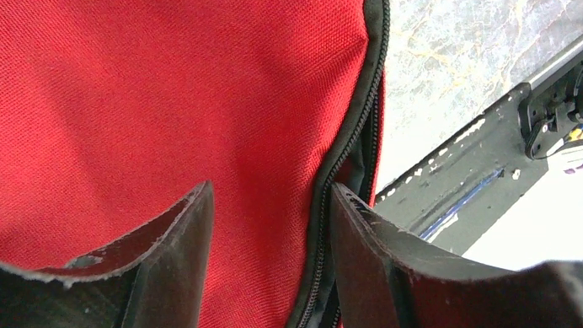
Operator: Which way should the end effector shift to line up with the bag located at (136, 70), left or right?
Robot: left
Operator: How far does the TCP still need to travel forward to reach the level of the bag located at (136, 70)?
Robot: 59 mm
